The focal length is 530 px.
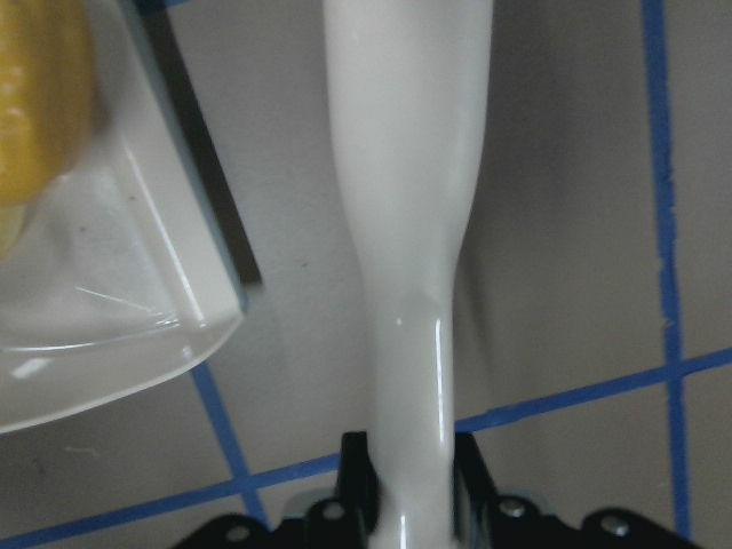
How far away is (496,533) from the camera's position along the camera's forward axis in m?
0.105

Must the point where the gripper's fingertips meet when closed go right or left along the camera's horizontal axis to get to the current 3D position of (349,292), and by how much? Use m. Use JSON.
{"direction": "left", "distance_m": 0.022}

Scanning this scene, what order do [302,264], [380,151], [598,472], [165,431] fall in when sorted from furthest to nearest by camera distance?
[598,472] → [165,431] → [302,264] → [380,151]

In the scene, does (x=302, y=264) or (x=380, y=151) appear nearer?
(x=380, y=151)

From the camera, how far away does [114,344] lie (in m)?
0.250

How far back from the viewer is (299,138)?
22.6cm

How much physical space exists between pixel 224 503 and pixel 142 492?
44 mm

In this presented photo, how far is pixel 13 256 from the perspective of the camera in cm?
23.5

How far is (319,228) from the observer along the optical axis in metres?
0.240

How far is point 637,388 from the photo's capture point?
27.6 cm

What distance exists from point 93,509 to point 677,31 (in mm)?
366

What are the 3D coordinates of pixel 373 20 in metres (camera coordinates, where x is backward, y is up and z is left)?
(-0.127, 0.060, 0.000)

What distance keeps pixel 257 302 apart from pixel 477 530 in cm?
15.9

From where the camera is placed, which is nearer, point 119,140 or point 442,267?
point 442,267

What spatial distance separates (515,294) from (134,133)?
0.609 feet

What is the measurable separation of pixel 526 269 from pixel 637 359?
0.080m

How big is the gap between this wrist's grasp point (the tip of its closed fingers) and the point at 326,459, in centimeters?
13.1

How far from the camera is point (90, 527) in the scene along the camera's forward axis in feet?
0.940

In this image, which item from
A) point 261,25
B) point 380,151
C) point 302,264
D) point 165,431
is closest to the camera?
point 380,151

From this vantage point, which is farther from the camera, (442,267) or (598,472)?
(598,472)

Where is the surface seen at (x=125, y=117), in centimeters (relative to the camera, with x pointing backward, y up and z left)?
(-21.9, 6.4, 10.3)

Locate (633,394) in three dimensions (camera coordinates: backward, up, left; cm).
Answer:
(-27.7, -6.5, -13.6)

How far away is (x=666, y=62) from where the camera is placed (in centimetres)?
22.5

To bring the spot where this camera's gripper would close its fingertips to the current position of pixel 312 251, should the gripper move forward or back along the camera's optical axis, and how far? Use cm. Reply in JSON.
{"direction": "forward", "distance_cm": 8.4}

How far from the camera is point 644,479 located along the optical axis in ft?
0.967

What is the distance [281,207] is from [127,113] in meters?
0.073

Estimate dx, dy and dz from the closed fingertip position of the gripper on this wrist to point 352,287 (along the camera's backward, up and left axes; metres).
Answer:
(-0.090, 0.052, 0.020)
